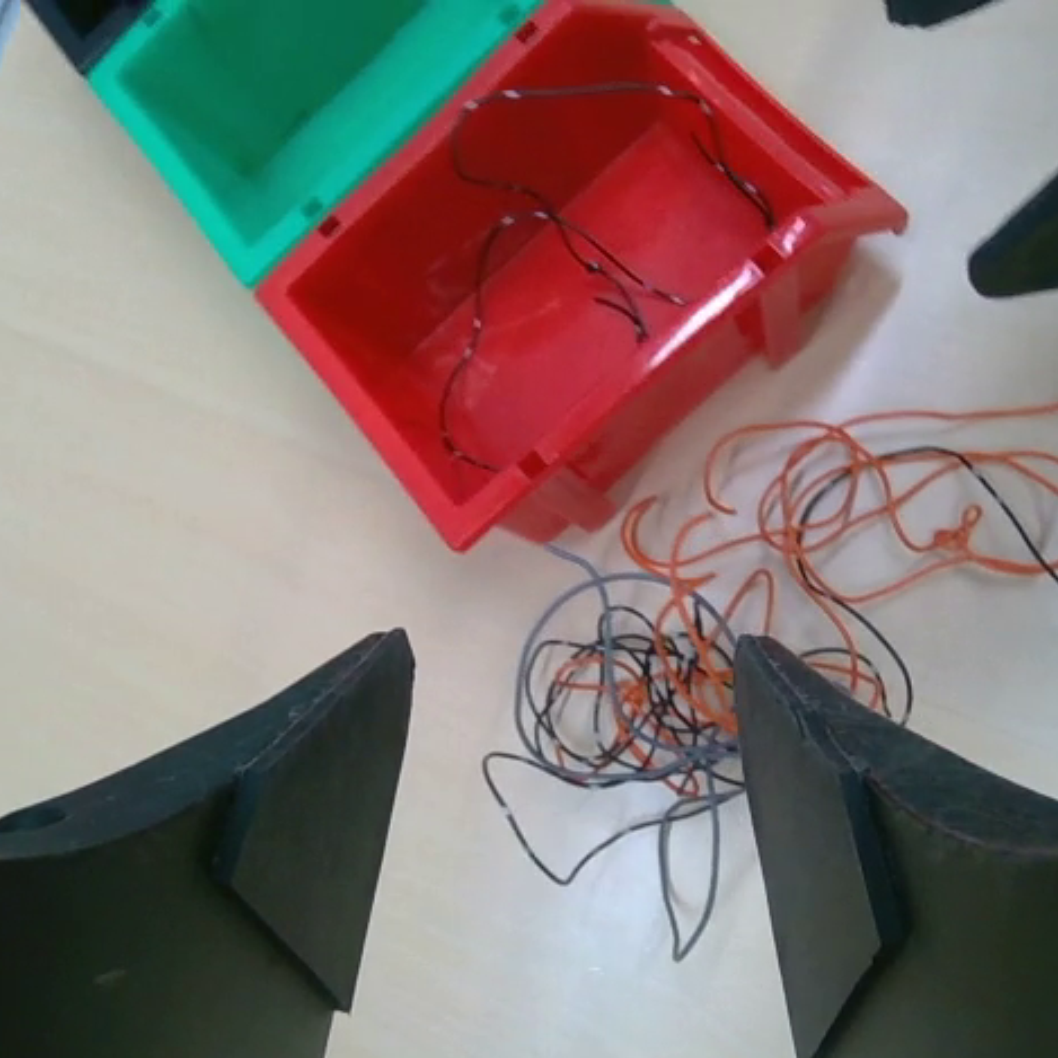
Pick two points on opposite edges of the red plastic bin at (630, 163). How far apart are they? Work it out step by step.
Real span ~ 18.0 cm
Opposite edges: (383, 457), (760, 88)
Span in pixels = sqrt((760 - 383)**2 + (457 - 88)**2) = 528 px
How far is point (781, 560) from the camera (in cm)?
31.3
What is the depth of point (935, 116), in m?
0.321
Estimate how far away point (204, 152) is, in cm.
35.6
